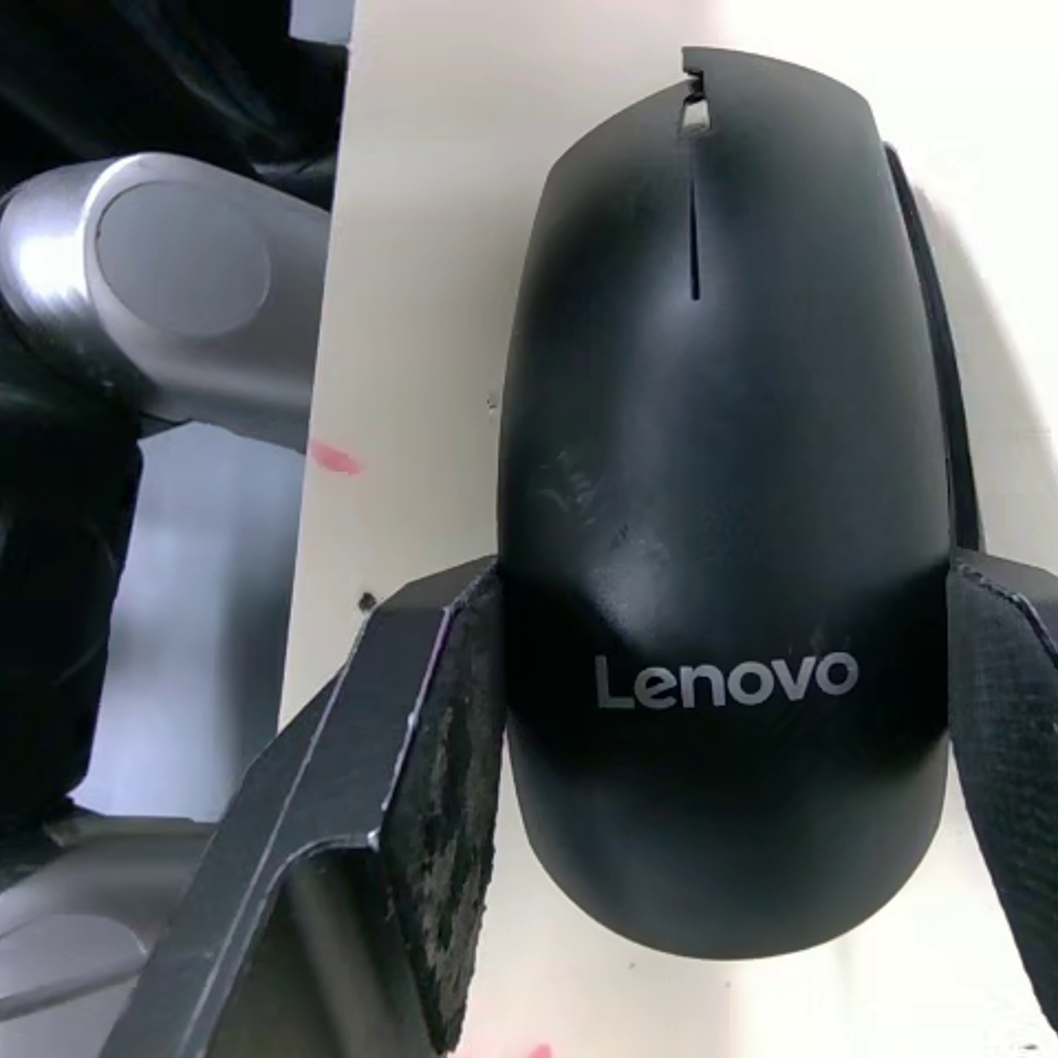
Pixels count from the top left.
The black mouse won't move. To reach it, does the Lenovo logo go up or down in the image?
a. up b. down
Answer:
a
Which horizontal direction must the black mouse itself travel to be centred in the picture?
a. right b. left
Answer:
b
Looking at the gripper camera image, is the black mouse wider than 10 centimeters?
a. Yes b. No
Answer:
b
